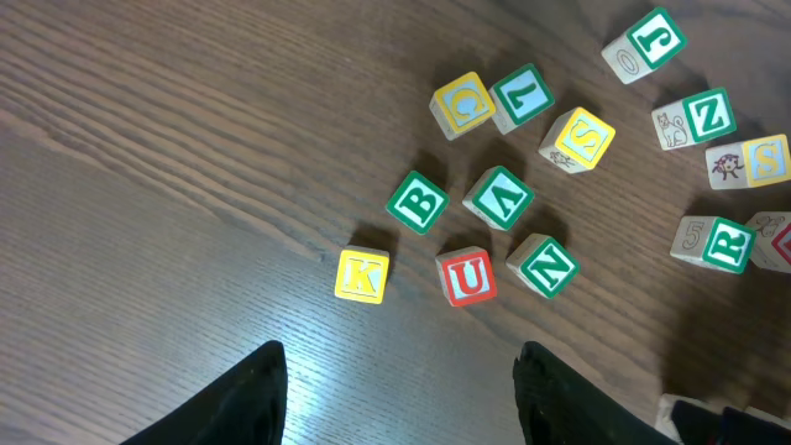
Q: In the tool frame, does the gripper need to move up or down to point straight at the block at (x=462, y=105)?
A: up
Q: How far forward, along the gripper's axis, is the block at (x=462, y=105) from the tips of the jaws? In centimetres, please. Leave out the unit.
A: 18.3
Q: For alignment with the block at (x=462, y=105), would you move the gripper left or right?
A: right
